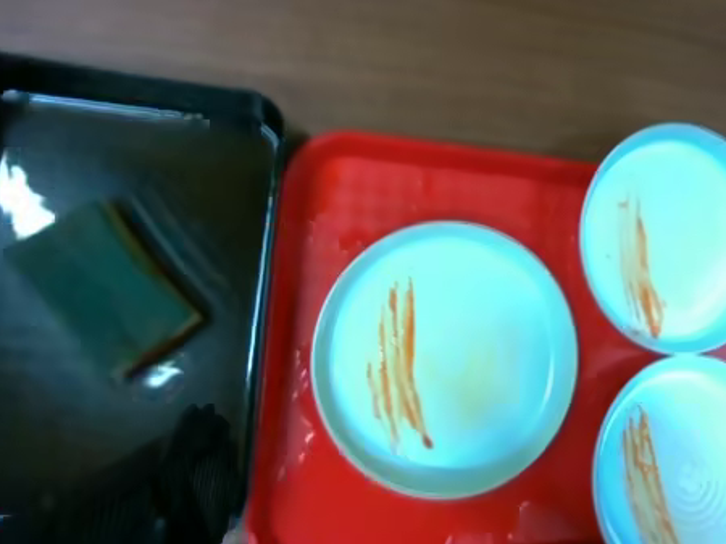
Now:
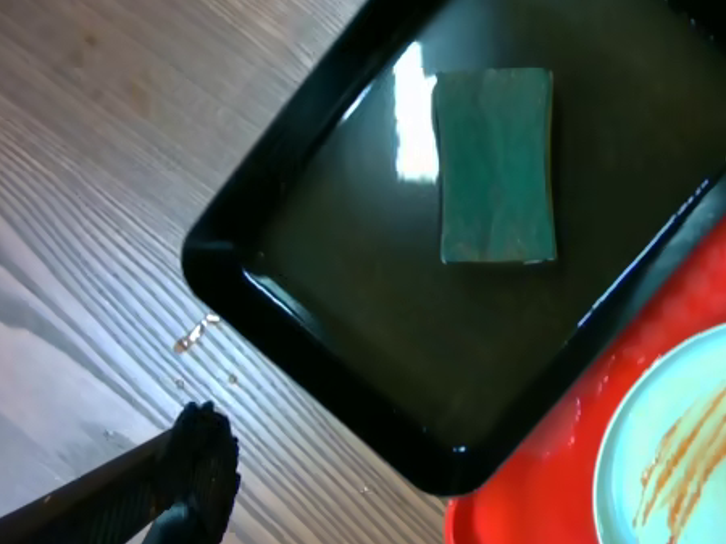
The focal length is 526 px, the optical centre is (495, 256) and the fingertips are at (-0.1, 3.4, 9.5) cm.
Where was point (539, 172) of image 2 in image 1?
[132, 267]
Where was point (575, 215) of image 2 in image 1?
[195, 276]
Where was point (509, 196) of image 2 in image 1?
[124, 296]
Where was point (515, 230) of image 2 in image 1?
[145, 314]
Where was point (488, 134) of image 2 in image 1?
[76, 265]
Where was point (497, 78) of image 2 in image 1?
[58, 223]
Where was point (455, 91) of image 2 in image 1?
[29, 251]
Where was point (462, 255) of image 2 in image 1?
[115, 359]
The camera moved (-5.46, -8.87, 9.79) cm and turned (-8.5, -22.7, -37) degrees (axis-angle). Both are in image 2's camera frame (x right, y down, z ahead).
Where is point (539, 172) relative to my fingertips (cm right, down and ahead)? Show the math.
Same point in image 1: (132, 267)
Lens distortion: small
With the camera's turn undone = (132, 267) rotated by (8.5, 22.7, 37) degrees = (444, 63)
Disparity in y = 63 − 172 = -109 px
Pixels from centre = 63 − 256 = -193 px
Depth = (focal length × move down − pixels from centre × move ahead) / disparity = (526 × (-8.87) − (-193) × 9.79) / (-109) = (-4665.62 − (-1889.47)) / (-109) = -2776.15 / (-109) = 25.5 cm
Right of the camera = (x − centre x) × depth / focal length = (539 − 495) × 25.5 / 526 = 2.1 cm
Down from the camera = (y − centre y) × depth / focal length = (172 − 256) × 25.5 / 526 = -4.1 cm
From the fingertips = (right, down, depth) − fingertips = (2.1, -4.1, 25.5) − (-0.1, 3.4, 9.5) = (2.2, -7.5, 16.0) cm
Between the fingers? no
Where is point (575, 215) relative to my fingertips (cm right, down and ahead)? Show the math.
Same point in image 1: (195, 276)
Lens distortion: small
With the camera's turn undone = (195, 276) rotated by (8.5, 22.7, 37) degrees = (480, 98)
Disparity in y = 98 − 215 = -117 px
Pixels from centre = 98 − 256 = -158 px
Depth = (focal length × move down − pixels from centre × move ahead) / disparity = (526 × (-8.87) − (-158) × 9.79) / (-117) = (-4665.62 − (-1546.82)) / (-117) = -3118.8 / (-117) = 26.7 cm
Right of the camera = (x − centre x) × depth / focal length = (575 − 495) × 26.7 / 526 = 4.1 cm
Down from the camera = (y − centre y) × depth / focal length = (215 − 256) × 26.7 / 526 = -2.1 cm
From the fingertips = (right, down, depth) − fingertips = (4.1, -2.1, 26.7) − (-0.1, 3.4, 9.5) = (4.2, -5.5, 17.2) cm
Between the fingers? no
